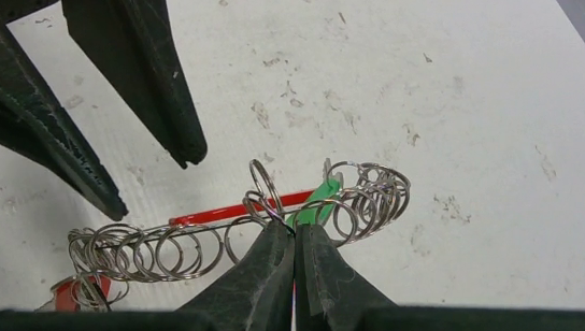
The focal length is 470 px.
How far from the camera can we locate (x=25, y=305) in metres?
0.24

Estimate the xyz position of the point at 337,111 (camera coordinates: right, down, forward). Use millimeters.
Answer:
(36, -43, 372)

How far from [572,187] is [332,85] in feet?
0.88

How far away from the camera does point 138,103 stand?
0.16 m

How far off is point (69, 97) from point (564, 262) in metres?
0.41

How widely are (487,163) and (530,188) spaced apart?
0.05 metres

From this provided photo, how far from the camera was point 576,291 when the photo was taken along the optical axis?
39.6 cm

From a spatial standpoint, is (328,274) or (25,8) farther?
(25,8)

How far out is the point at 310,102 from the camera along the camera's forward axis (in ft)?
1.20

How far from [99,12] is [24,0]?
0.04 meters

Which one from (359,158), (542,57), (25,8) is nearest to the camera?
(25,8)

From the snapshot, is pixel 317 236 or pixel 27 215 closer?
pixel 317 236

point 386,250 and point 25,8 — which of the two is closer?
point 25,8

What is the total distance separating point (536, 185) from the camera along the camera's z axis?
43.1 cm

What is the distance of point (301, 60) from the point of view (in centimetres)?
38.0

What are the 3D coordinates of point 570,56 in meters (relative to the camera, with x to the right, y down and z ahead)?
(0.336, -0.132, 0.555)

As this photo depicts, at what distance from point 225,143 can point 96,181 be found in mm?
188

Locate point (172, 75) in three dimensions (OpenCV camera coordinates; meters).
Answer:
(-0.036, -0.027, 0.143)

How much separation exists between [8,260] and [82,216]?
0.04m

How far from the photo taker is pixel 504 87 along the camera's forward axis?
47.6 cm

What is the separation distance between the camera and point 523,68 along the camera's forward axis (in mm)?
503

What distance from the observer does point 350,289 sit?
89mm

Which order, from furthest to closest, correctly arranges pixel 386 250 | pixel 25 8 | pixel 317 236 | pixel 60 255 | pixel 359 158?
pixel 359 158 → pixel 386 250 → pixel 60 255 → pixel 25 8 → pixel 317 236
